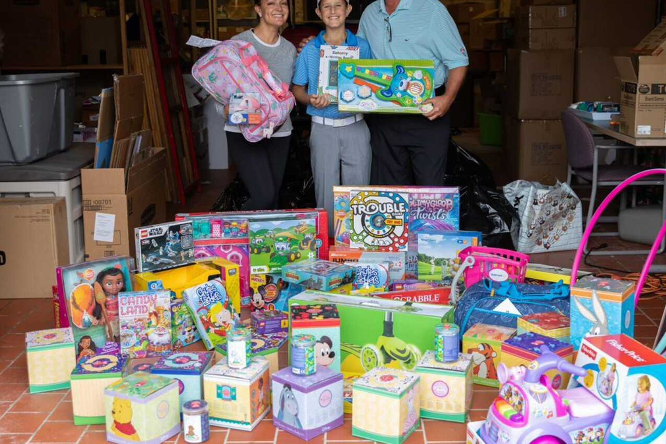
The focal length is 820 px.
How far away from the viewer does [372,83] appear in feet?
13.9

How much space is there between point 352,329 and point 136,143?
7.64ft

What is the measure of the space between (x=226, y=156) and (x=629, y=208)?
452 centimetres

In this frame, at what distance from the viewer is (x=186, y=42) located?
26.4 ft

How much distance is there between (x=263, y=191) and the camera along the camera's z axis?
15.1 feet

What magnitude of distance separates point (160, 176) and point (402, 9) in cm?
204

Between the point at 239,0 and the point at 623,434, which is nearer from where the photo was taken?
the point at 623,434

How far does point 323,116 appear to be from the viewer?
4476 mm

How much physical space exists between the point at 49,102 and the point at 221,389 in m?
2.43

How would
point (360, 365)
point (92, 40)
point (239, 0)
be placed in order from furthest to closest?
point (239, 0) > point (92, 40) > point (360, 365)

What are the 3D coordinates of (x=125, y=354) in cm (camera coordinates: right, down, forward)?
(-86, 55, 343)

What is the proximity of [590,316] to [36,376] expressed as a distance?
2238 millimetres

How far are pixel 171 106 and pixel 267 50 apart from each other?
3064mm

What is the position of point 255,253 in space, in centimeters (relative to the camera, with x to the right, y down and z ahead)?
(-39, 16, 422)

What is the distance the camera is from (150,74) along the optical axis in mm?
6713

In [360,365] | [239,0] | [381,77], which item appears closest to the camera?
[360,365]

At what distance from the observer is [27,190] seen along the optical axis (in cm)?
458

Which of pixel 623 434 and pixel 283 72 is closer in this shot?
pixel 623 434

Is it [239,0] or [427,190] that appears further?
[239,0]

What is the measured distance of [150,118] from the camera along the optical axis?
22.3 feet

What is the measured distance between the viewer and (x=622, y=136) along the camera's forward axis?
16.7 ft

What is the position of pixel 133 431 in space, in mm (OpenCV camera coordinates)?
(-690, 723, 2866)

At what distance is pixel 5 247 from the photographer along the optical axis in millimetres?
4509
